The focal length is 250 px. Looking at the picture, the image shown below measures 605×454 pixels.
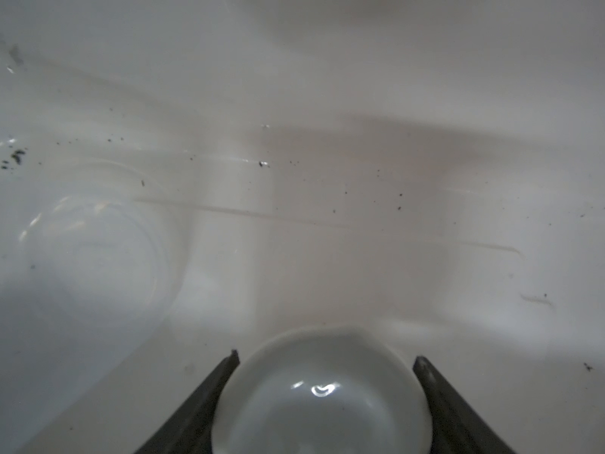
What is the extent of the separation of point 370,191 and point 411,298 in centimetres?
4.9

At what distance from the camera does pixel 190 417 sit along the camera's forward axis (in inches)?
2.72

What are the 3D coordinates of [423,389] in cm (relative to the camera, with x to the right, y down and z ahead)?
(3.9, 4.8, 7.8)

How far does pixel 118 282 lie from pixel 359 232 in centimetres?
10.8

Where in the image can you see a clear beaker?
[97,252]

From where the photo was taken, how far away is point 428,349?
4.44 inches

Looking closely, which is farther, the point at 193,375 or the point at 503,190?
the point at 193,375

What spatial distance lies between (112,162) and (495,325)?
0.177 meters

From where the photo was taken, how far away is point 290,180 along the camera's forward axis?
0.351ft

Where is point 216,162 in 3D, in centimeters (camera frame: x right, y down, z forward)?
(-3.4, -2.5, 10.8)

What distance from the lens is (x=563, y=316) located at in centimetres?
10.4

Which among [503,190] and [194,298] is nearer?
[503,190]

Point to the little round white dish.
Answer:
[325, 401]

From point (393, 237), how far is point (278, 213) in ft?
0.165

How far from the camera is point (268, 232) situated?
0.111 metres

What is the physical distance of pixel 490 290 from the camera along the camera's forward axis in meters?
0.106

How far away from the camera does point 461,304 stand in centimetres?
10.8

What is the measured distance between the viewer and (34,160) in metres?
0.112
